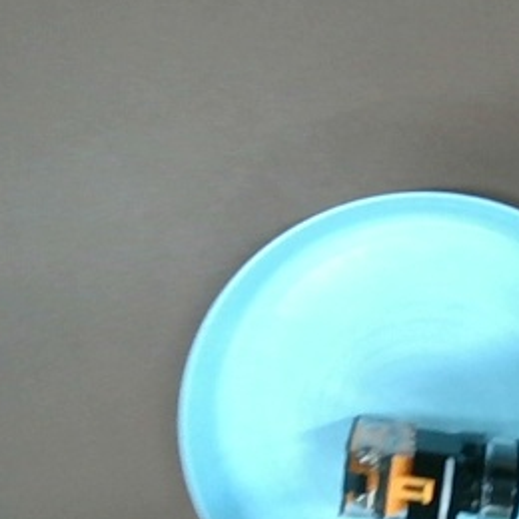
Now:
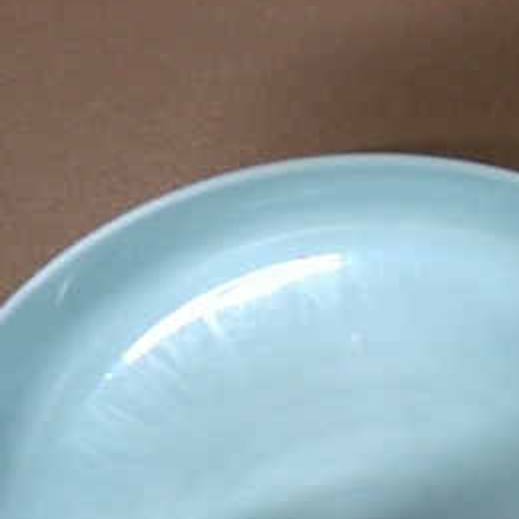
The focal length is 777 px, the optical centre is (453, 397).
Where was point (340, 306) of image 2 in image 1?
[427, 261]
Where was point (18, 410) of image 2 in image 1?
[259, 290]
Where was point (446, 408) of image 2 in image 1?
[470, 319]
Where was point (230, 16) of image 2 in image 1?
[394, 113]
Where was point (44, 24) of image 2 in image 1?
[302, 102]
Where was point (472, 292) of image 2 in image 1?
[492, 263]
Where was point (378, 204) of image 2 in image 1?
[455, 216]
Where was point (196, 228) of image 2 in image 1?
[368, 214]
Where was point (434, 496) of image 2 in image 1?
[457, 364]
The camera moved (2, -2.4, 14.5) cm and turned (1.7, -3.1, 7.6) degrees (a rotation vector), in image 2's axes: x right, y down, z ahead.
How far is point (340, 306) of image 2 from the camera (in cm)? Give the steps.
Same point in image 1: (427, 261)
Lens distortion: small
Corrected for the turn = (427, 261) rotated by (-1.7, 3.1, -7.6) degrees = (453, 287)
Disparity in x = 453 - 340 = 113 px
Pixels from centre = 453 - 453 = 0 px
Depth = (focal length * move right - pixels from centre * move ahead) / disparity = (777 * 2 - 0 * 14.5) / 113 = (1554 - 0) / 113 = 1554 / 113 = 13.8 cm
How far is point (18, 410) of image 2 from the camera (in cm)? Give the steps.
Same point in image 1: (259, 290)
Lens distortion: small
Corrected for the turn = (259, 290) rotated by (-1.7, 3.1, -7.6) degrees = (293, 338)
Disparity in x = 293 - 18 = 275 px
Pixels from centre = 293 - 453 = -160 px
Depth = (focal length * move right - pixels from centre * move ahead) / disparity = (777 * 2 - (-160) * 14.5) / 275 = (1554 - (-2320)) / 275 = 3874 / 275 = 14.1 cm
